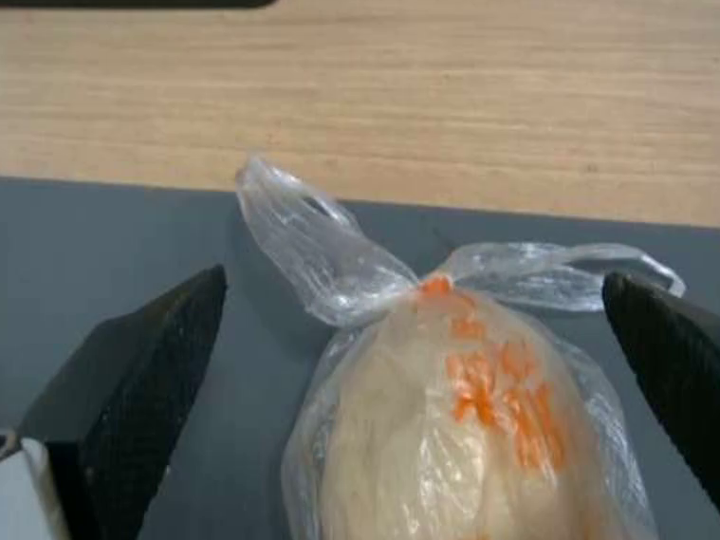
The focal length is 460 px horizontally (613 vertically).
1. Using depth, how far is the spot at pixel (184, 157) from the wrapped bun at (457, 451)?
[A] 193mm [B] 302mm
A
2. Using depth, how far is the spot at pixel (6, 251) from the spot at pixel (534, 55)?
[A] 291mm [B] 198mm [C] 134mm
A
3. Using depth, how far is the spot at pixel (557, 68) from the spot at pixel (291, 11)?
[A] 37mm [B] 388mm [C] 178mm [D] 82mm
C
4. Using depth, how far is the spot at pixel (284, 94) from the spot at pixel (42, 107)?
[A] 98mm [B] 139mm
B
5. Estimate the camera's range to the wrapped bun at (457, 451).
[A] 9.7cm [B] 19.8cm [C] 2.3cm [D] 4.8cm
A
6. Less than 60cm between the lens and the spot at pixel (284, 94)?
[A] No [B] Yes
B
